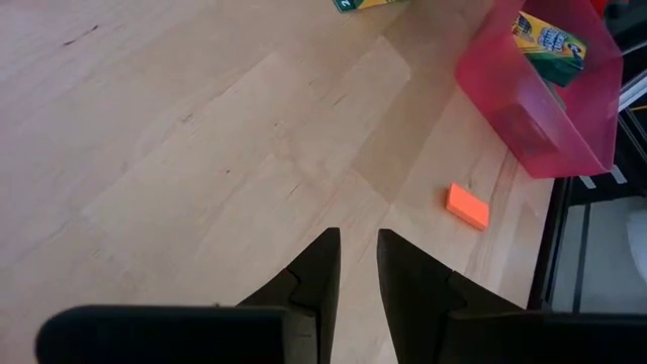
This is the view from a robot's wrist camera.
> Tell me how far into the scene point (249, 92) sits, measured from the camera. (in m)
0.214 m
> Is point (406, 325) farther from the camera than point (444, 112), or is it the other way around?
point (444, 112)
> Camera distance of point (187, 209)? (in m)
0.177 m
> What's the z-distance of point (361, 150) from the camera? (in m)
0.252 m
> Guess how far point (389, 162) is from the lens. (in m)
0.265 m
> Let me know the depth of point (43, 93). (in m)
0.156 m
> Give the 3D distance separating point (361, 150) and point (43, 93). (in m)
0.190 m
